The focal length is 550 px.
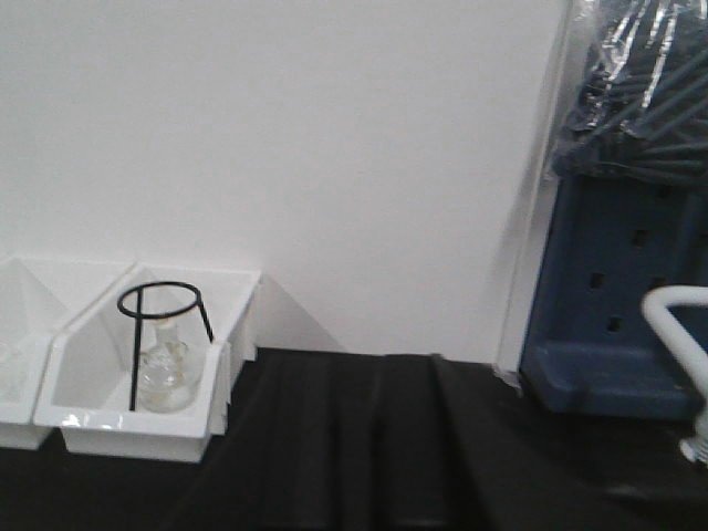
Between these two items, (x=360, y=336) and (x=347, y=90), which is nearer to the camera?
(x=347, y=90)

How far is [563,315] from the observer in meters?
0.654

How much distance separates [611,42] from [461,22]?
146mm

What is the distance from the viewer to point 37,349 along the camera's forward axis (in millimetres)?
509

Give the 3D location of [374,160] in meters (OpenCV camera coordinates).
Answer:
(0.024, -0.099, 0.629)

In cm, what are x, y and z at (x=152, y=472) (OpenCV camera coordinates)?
(-18.7, 21.0, 51.3)

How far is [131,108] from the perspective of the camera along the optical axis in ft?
2.028

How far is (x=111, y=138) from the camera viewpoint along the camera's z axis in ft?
2.073

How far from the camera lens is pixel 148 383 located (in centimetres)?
55.9

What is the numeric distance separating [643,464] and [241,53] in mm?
597

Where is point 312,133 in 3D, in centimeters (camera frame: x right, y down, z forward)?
(-4.6, -12.9, 62.0)

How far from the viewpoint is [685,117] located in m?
0.509

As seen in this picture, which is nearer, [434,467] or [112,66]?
[434,467]

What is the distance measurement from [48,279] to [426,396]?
0.708 m

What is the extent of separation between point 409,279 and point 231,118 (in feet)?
0.932

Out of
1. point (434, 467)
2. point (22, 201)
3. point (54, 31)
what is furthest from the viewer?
point (22, 201)

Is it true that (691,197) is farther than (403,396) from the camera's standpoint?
Yes

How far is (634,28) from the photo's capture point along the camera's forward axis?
0.513 m

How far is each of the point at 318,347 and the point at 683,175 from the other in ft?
1.501

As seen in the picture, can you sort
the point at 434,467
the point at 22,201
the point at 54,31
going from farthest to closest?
1. the point at 22,201
2. the point at 54,31
3. the point at 434,467

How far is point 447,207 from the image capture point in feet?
2.117

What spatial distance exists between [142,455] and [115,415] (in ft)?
0.191

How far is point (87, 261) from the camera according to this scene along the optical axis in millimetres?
686
